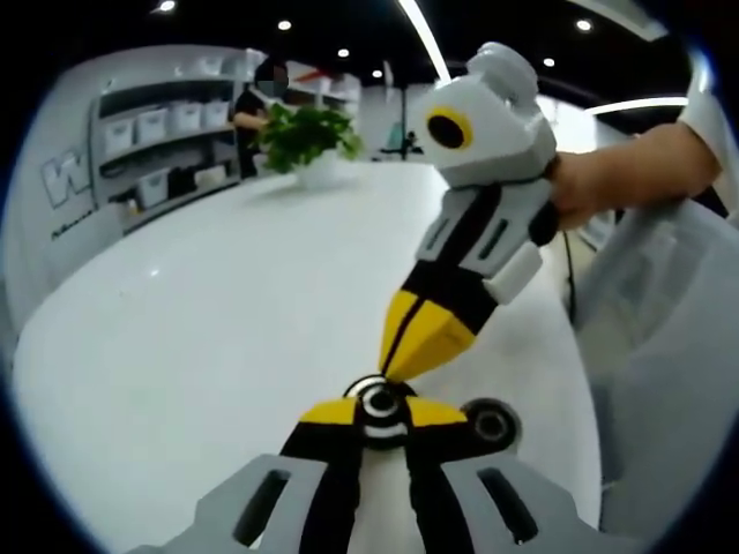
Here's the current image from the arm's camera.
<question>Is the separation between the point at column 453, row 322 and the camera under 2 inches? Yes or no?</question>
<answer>no</answer>
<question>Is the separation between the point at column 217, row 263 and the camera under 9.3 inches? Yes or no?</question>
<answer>no</answer>
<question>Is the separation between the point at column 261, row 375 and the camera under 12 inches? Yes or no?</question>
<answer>yes</answer>
